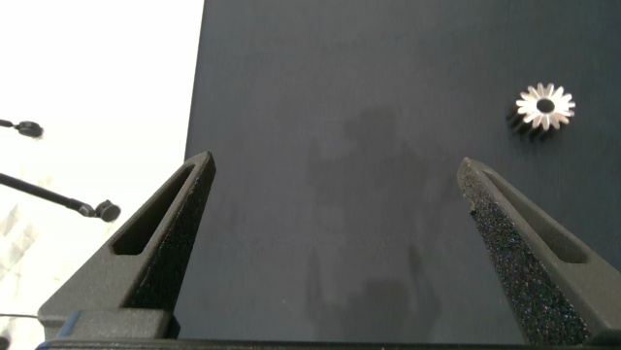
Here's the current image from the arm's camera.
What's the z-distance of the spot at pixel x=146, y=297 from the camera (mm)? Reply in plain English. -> From where the picture was taken, the spot at pixel x=146, y=297 is about 72 millimetres away.
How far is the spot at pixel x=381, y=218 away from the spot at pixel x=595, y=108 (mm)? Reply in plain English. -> The straight-line distance between the spot at pixel x=381, y=218 and the spot at pixel x=595, y=108 is 248 millimetres.
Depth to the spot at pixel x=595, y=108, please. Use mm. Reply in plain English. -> The spot at pixel x=595, y=108 sits 325 millimetres from the camera.
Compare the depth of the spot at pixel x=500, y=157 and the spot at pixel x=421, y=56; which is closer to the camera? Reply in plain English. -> Comparing the spot at pixel x=500, y=157 and the spot at pixel x=421, y=56, the smaller distance from the camera belongs to the spot at pixel x=500, y=157.
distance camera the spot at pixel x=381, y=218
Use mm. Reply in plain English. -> In this image, the depth of the spot at pixel x=381, y=218 is roughly 345 millimetres.
